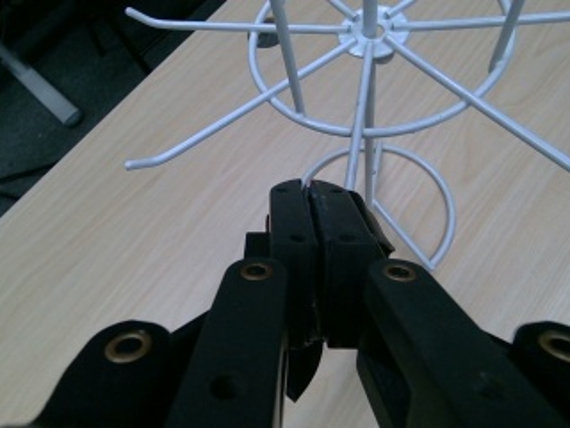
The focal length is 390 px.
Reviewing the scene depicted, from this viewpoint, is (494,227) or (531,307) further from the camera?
(494,227)

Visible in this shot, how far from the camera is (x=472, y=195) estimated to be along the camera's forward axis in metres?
0.333

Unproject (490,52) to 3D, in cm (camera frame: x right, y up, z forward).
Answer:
(20.6, 16.2, 38.8)

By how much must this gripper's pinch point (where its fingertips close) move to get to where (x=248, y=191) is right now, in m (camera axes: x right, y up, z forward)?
(-0.044, 0.023, 0.261)

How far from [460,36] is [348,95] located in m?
0.134

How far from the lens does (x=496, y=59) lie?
0.447 ft

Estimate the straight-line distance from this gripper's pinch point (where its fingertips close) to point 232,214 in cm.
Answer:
26.0

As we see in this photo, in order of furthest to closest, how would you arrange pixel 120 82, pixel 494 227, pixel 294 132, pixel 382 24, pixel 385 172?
pixel 120 82
pixel 294 132
pixel 385 172
pixel 494 227
pixel 382 24

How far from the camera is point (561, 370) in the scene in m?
0.056

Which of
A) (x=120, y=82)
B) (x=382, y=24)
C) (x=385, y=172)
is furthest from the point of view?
(x=120, y=82)

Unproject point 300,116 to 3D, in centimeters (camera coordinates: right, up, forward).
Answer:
(0.6, 3.6, 14.5)

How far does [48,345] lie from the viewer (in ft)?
1.130

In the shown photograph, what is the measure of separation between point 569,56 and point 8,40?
78.14 inches

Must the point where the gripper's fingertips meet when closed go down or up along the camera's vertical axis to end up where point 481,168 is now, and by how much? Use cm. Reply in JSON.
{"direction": "up", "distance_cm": 4.2}

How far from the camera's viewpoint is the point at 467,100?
0.401ft

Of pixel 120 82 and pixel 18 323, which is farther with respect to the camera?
pixel 120 82

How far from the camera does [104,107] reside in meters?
1.356

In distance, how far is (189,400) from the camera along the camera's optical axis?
0.048m

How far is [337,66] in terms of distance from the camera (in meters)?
0.415

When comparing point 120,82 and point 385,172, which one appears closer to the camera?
point 385,172

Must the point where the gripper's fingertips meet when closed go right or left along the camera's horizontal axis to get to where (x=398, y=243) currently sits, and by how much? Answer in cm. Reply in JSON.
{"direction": "right", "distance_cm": 8.7}

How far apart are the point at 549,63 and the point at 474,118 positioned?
0.314ft

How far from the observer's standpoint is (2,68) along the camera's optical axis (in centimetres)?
156.7

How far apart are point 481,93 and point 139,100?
1.324 ft

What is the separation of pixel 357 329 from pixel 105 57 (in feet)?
5.447

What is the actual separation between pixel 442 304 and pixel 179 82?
442 millimetres

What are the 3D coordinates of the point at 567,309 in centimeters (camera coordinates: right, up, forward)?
(20.9, -7.1, 28.6)
